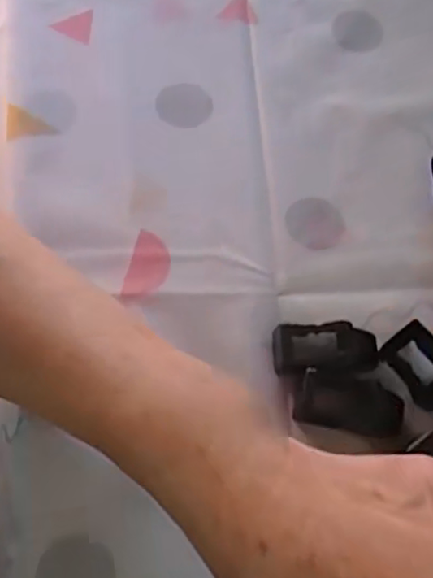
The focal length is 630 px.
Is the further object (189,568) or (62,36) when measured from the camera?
(62,36)

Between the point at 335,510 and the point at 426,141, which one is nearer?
the point at 335,510

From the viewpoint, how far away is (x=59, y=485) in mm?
279

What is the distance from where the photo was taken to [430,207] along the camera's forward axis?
0.34 m

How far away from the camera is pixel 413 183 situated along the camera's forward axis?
35.1 cm

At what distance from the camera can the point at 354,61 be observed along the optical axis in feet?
1.25

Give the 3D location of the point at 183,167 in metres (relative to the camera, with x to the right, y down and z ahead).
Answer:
(-0.019, -0.067, 0.347)

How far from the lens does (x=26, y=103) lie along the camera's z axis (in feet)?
1.16

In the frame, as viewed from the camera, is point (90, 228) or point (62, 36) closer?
point (90, 228)

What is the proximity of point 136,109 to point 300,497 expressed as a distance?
0.24 metres

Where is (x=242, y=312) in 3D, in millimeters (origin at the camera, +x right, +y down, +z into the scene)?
(13, 12, 315)

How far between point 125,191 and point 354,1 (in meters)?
0.20

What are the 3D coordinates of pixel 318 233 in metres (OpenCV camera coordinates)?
(0.054, -0.030, 0.337)

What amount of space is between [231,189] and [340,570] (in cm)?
20.4

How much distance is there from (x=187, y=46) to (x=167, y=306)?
0.531 feet

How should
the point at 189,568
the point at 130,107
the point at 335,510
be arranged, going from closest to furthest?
the point at 335,510 < the point at 189,568 < the point at 130,107

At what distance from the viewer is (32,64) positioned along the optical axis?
36.7cm

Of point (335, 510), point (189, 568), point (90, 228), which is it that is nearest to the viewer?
point (335, 510)

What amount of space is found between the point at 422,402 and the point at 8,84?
28.5 cm

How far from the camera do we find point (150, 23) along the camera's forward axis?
1.215ft

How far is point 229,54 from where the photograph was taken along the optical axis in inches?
14.71

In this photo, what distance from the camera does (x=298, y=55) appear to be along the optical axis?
14.93 inches

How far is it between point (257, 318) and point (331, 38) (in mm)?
189
